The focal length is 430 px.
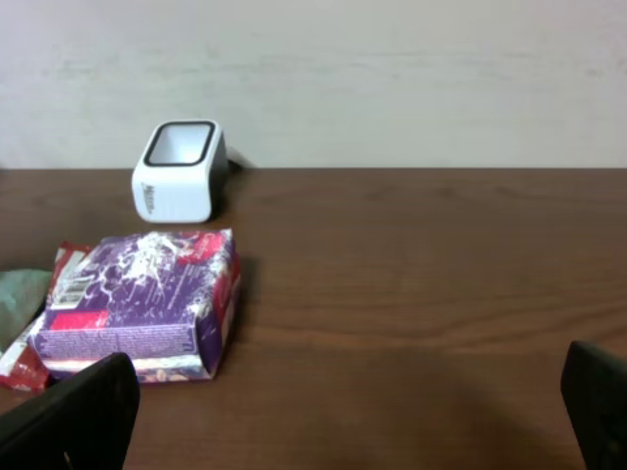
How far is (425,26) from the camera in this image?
0.50 meters

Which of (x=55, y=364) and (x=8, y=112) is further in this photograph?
(x=8, y=112)

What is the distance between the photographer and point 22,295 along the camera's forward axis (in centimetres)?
35.6

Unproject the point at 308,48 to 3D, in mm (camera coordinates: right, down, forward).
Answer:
(-5, -235, 534)

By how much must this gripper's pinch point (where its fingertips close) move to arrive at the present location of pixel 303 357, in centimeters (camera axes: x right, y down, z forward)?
(-1.3, 5.5, 21.8)

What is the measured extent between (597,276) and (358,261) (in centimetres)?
21.8

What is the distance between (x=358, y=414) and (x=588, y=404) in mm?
204

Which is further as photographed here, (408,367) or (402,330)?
(402,330)

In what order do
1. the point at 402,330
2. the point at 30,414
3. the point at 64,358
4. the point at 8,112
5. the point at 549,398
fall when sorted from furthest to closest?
the point at 8,112
the point at 402,330
the point at 64,358
the point at 549,398
the point at 30,414

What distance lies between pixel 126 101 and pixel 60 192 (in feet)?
0.50

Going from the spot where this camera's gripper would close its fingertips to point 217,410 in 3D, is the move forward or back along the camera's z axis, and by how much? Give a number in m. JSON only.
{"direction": "forward", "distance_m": 0.185}

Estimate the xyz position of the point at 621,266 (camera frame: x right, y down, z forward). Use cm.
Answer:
(28.7, 3.0, 37.4)

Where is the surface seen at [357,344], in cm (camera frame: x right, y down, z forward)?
(3.4, 8.2, 31.9)

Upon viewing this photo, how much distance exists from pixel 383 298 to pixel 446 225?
0.14 metres

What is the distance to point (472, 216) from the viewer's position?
471mm

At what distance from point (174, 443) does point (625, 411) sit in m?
0.26

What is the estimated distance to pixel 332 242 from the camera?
444 millimetres

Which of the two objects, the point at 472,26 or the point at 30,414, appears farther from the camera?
the point at 472,26

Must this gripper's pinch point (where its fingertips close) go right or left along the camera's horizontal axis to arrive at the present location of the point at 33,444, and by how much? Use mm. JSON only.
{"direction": "left", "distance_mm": 49}

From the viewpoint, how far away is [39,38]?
1.862 ft

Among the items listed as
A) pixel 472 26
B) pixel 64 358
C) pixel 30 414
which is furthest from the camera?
pixel 472 26

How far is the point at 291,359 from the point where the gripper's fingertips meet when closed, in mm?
225

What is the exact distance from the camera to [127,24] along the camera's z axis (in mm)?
544

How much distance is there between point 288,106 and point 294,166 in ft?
0.29

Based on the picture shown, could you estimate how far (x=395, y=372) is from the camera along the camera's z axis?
293 mm

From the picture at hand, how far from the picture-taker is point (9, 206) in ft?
1.84

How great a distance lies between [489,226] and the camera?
0.45 metres
